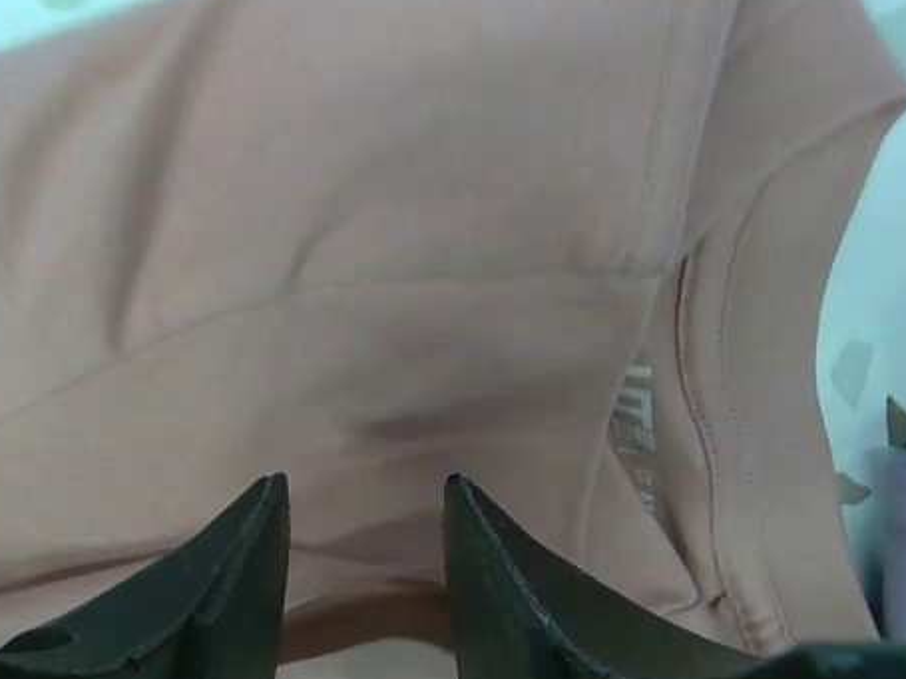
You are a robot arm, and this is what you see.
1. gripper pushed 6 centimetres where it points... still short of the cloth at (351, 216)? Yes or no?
no
